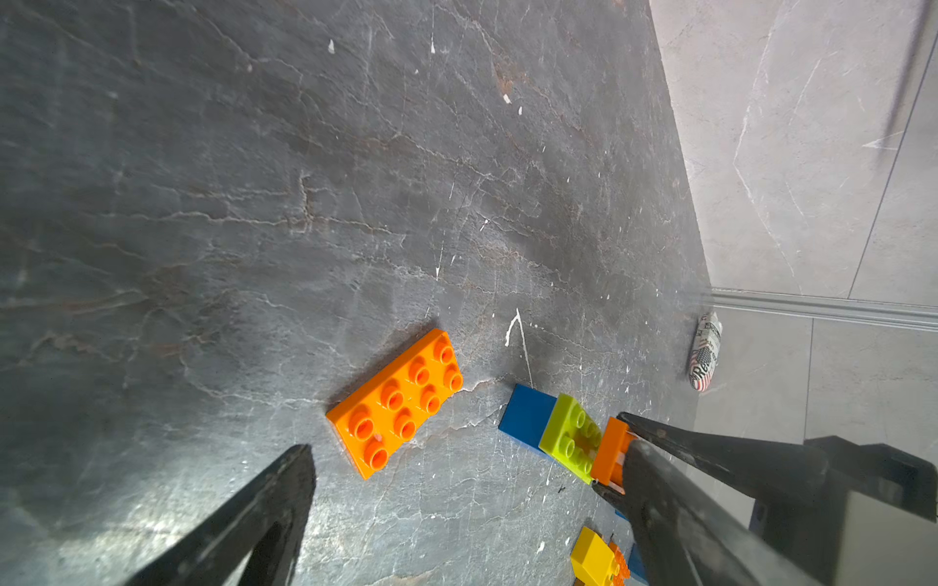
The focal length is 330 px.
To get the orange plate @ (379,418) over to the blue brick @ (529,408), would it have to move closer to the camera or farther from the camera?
farther

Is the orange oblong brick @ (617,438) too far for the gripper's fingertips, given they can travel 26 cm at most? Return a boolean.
false

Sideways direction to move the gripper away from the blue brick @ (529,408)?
left

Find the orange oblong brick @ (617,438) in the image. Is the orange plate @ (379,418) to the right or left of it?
left

